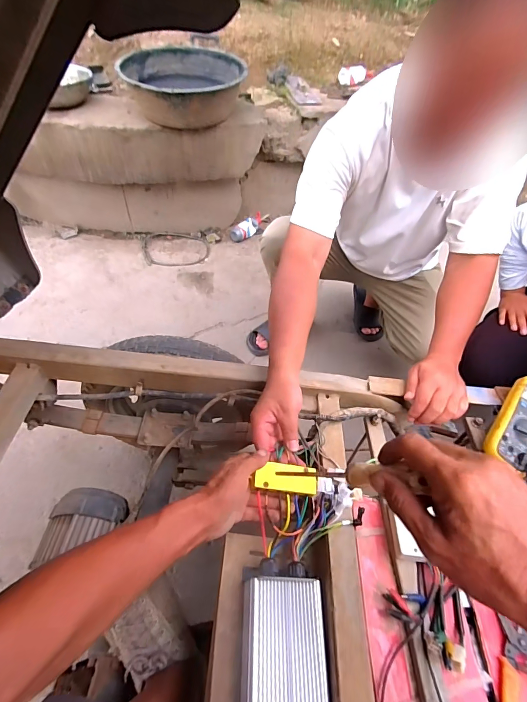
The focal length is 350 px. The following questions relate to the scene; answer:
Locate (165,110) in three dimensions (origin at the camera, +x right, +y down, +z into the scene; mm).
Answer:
(-332, -818, 1198)

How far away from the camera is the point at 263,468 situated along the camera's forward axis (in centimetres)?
50.6

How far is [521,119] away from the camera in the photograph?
1.893 ft

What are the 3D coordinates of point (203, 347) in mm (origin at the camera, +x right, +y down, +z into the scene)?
(-125, -8, 732)

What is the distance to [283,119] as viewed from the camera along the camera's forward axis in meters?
1.475

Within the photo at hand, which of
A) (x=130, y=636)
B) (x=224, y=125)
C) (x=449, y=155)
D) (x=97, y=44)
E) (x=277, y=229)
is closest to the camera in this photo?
(x=130, y=636)

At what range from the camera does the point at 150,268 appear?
4.987ft

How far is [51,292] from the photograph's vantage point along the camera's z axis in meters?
1.407

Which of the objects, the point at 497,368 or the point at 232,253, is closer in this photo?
the point at 497,368

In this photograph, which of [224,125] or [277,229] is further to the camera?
[224,125]

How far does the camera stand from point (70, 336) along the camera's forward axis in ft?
4.144

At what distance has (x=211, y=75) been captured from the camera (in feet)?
4.603

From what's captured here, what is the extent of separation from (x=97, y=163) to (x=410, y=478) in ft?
5.053

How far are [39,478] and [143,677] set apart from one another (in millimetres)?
685

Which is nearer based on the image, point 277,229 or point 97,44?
point 277,229

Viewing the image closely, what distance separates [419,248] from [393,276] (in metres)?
0.131

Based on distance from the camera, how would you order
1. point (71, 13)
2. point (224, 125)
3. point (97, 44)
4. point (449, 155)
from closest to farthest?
point (71, 13), point (449, 155), point (224, 125), point (97, 44)

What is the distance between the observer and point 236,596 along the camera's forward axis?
1.545 feet

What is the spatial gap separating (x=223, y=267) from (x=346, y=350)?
2.220 feet

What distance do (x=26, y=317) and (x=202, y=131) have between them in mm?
940

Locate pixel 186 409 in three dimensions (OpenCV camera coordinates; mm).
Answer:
(-173, 131, 792)

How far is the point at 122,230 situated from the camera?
5.504 feet

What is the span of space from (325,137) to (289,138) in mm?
928
